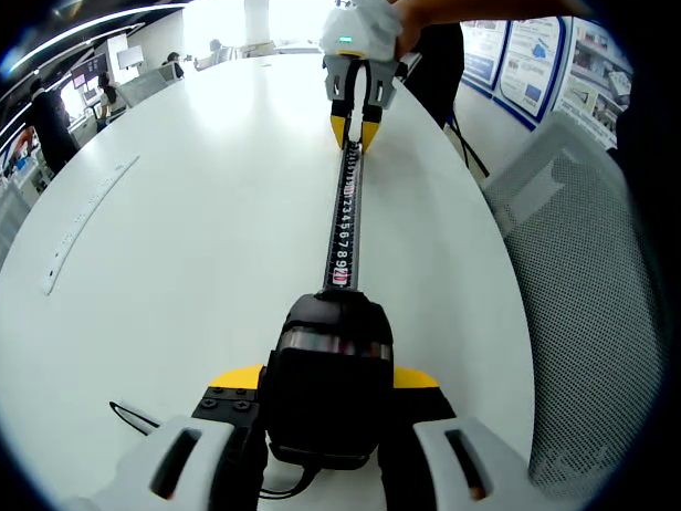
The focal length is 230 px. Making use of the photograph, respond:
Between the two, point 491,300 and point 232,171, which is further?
point 232,171

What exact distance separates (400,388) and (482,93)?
8.147 ft

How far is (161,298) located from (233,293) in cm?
6.9

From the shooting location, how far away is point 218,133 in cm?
31.4

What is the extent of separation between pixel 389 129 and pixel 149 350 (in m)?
0.438

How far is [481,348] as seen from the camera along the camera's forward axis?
0.500ft

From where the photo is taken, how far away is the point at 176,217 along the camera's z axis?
0.656 ft

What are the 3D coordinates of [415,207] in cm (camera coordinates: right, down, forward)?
(8.0, -5.2, 23.8)

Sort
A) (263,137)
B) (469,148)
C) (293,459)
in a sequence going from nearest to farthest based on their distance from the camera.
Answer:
(293,459), (263,137), (469,148)

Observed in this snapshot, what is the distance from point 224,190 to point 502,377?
0.324 meters

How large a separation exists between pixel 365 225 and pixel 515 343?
18.3 cm

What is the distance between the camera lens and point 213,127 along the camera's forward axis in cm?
33.0

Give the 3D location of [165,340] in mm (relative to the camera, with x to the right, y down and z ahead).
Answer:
(-132, 63, 131)

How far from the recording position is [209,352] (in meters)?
0.133

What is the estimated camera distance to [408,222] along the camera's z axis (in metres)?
0.223

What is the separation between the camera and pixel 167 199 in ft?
0.705

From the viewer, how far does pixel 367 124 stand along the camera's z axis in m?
0.252

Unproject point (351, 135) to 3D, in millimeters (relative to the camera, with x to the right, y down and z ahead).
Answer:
(17, -185, 325)

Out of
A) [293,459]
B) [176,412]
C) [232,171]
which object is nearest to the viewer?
[293,459]

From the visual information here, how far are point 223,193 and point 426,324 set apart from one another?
23.4cm

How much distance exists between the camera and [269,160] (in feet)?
0.868

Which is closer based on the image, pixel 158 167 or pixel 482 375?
pixel 482 375
